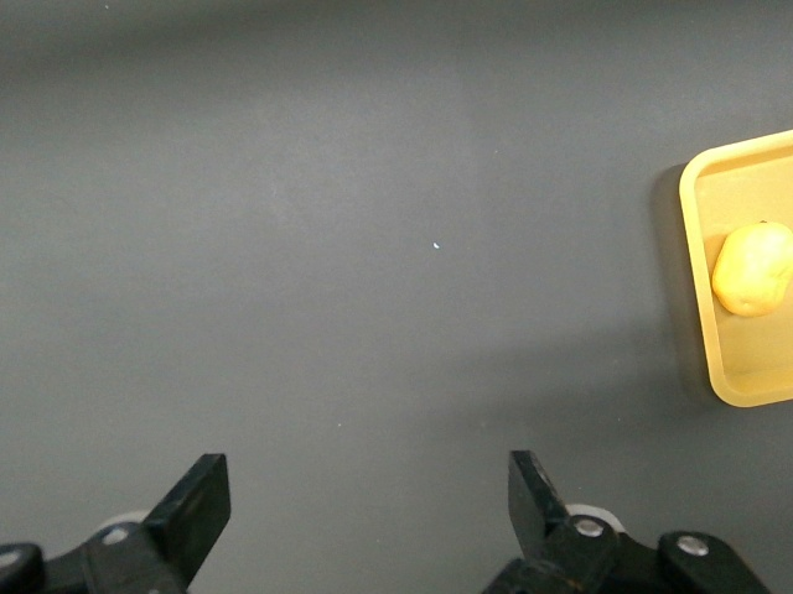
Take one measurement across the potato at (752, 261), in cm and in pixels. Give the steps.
Real size ≈ 8.9 cm
Edges: (752, 223), (752, 316)
Apparent size = 316 - 223 = 93 px
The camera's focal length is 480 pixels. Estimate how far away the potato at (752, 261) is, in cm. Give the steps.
Distance = focal length · real size / apparent size = 480 · 8.9 / 93 = 45.9 cm
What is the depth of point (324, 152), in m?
0.504
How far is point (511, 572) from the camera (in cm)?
8.5
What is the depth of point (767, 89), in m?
0.476
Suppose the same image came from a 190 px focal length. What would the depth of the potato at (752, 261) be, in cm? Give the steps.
Distance = focal length · real size / apparent size = 190 · 8.9 / 93 = 18.2 cm
